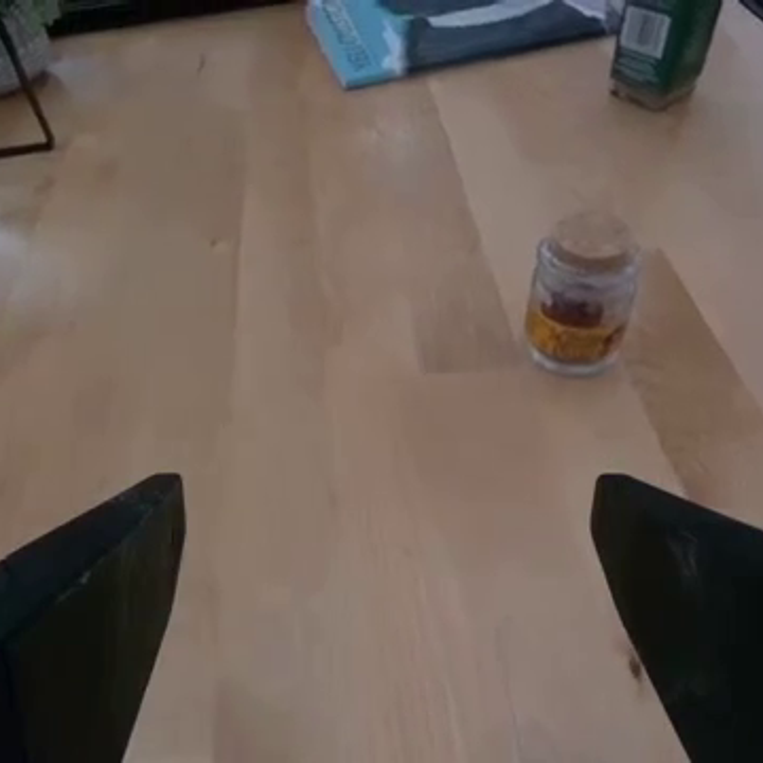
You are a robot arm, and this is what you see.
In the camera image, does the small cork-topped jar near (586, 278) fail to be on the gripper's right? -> no
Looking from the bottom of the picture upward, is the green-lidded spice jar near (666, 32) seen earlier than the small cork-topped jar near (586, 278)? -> no
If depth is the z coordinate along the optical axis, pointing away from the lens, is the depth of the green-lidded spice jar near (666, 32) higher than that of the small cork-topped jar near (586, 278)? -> yes
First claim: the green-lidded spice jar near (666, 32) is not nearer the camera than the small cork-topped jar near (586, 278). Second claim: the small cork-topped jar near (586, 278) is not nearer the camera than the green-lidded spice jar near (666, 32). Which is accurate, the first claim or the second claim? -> the first claim
